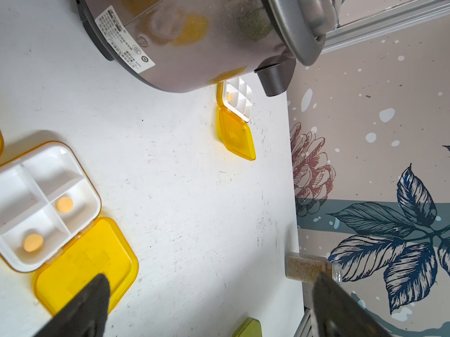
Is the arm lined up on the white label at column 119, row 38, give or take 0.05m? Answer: no
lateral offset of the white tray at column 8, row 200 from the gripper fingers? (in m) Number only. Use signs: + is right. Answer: -0.138
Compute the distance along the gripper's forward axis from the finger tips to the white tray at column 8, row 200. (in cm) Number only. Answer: 6.6
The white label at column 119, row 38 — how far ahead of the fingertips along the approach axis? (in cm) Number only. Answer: 14.0
